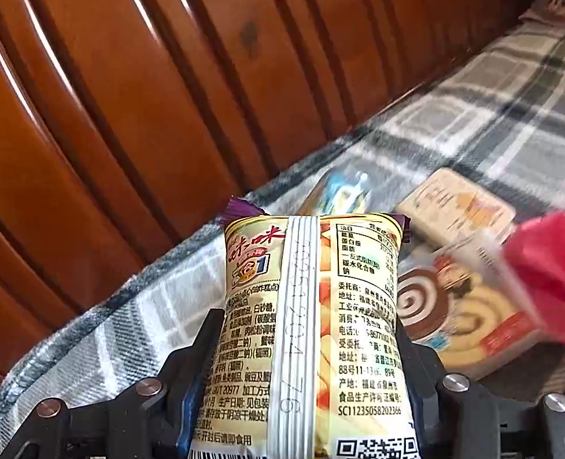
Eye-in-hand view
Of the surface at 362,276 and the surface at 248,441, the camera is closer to the surface at 248,441.
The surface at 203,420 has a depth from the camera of 73 mm.
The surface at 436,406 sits 69 mm from the camera.
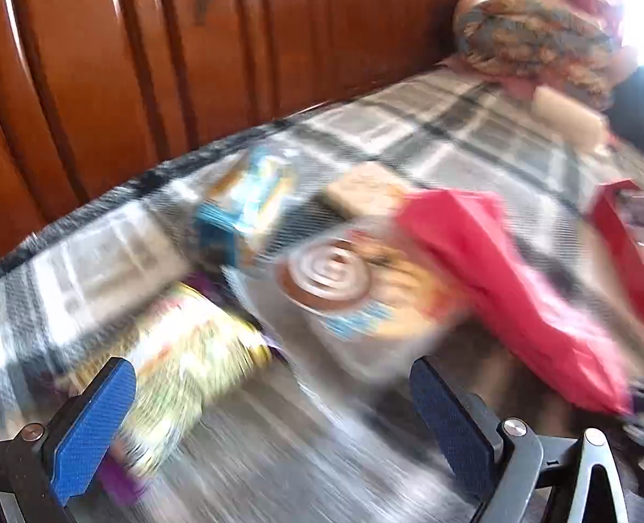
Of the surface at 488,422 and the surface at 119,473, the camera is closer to the surface at 488,422.
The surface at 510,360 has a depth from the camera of 225 mm.
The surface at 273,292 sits 251 mm from the camera.
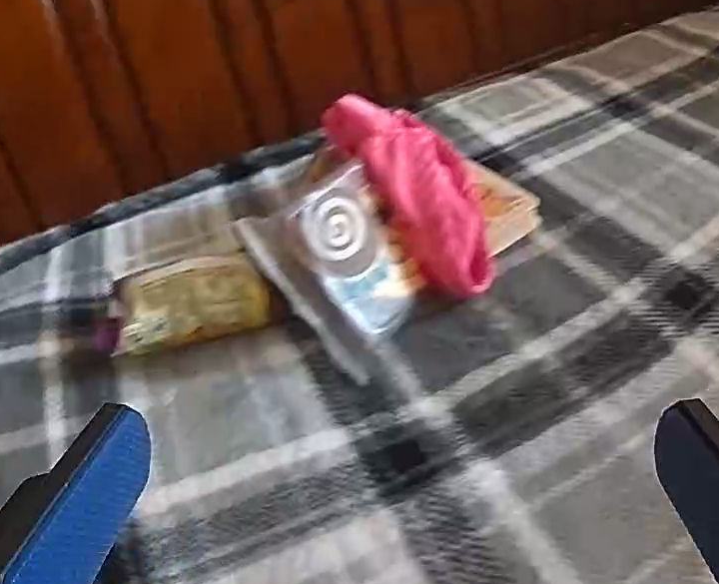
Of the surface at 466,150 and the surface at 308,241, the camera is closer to the surface at 308,241.
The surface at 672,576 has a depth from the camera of 253 mm.
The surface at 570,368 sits 355 mm from the camera.
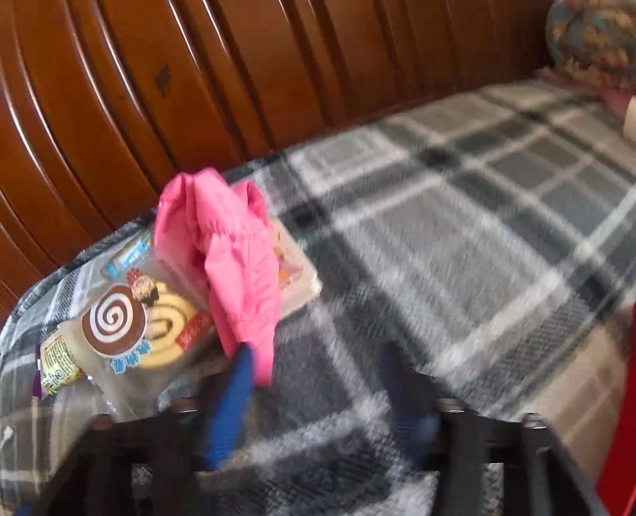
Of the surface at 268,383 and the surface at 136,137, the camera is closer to the surface at 268,383.
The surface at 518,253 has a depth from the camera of 162 mm.
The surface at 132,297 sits 162 mm from the camera.
